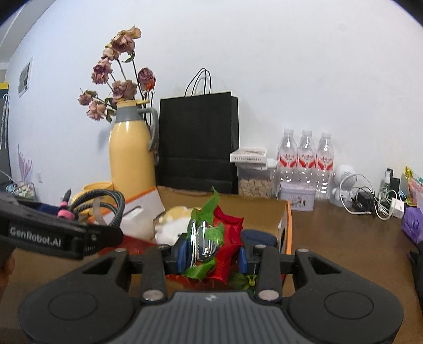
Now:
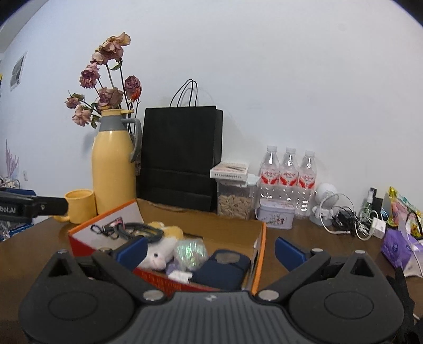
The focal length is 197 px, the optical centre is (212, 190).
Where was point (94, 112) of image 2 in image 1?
[108, 107]
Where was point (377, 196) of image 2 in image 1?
[394, 176]
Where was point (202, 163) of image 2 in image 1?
[221, 149]
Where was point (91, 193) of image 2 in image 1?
[109, 184]
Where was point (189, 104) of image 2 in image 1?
[204, 93]
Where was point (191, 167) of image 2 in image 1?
[210, 153]
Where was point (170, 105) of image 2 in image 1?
[185, 94]
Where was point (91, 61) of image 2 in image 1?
[102, 57]
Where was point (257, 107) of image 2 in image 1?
[271, 92]
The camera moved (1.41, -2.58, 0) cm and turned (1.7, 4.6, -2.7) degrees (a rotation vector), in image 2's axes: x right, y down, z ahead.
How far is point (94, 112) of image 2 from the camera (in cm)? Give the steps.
In image 1: (108, 107)
Lens distortion: too large to triangulate
Depth by eye ≈ 59.9 cm
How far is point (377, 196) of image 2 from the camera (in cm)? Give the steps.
In image 1: (394, 176)
Lens distortion: too large to triangulate
Depth by eye ≈ 54.6 cm
